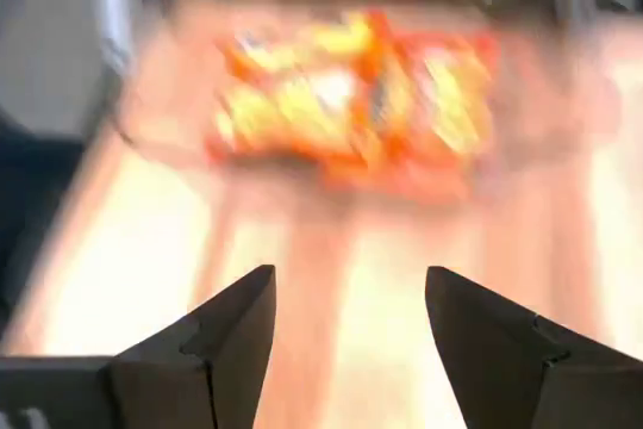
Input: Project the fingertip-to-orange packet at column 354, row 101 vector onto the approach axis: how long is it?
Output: The orange packet at column 354, row 101 is 15.9 cm ahead.
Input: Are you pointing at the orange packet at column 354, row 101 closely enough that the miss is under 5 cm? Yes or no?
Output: yes
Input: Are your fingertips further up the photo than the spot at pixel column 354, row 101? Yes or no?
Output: No.
